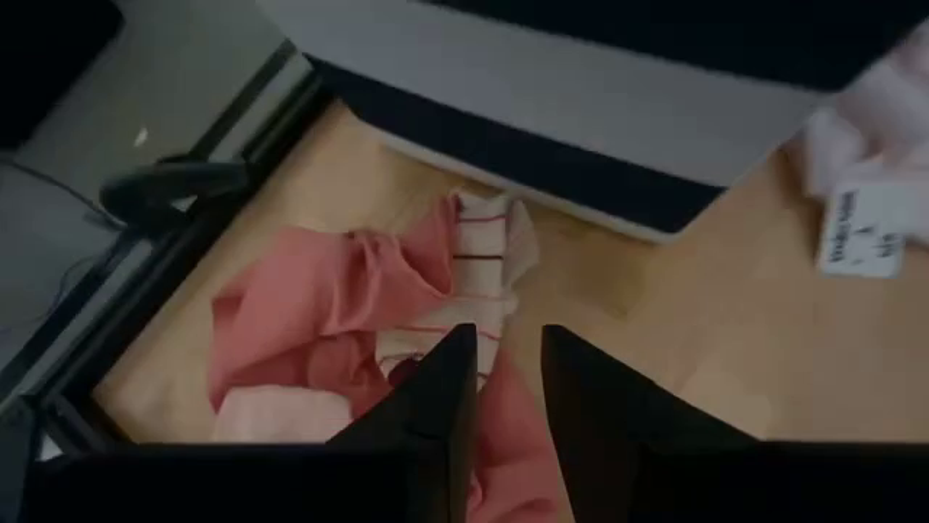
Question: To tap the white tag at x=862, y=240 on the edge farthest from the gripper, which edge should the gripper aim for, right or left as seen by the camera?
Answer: right

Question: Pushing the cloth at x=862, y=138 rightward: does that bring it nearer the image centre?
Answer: no

